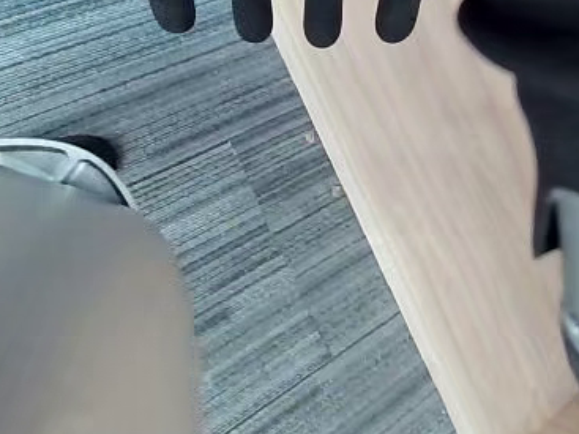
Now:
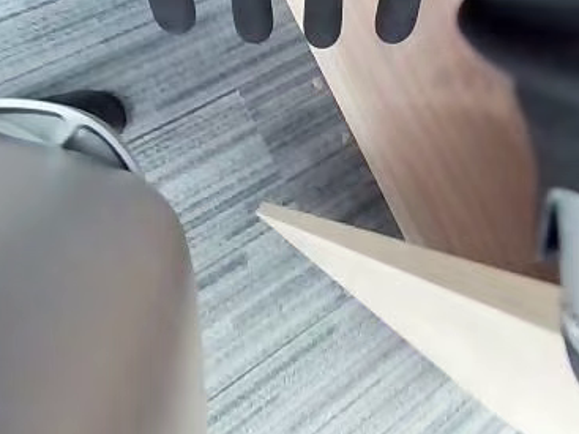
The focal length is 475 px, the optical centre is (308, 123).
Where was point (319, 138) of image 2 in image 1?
[308, 191]
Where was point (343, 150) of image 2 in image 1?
[331, 203]
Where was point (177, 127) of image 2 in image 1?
[167, 176]
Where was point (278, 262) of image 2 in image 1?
[262, 318]
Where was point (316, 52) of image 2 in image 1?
[307, 107]
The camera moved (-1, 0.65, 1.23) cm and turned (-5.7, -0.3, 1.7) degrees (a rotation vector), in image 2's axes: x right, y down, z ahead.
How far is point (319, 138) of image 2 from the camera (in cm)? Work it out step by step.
Same point in image 1: (308, 191)
Lens distortion: small
With the camera's turn undone = (308, 191) rotated by (5.7, 0.3, -1.7) degrees = (312, 143)
Disparity in x = 312 - 319 = -7 px, too small to triangulate
Estimated depth ≈ 64.2 cm
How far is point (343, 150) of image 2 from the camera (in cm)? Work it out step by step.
Same point in image 1: (331, 203)
Lens distortion: small
With the camera's turn undone = (331, 203) rotated by (5.7, 0.3, -1.7) degrees = (335, 154)
Disparity in x = 335 - 343 = -8 px, too small to triangulate
Estimated depth ≈ 65.2 cm
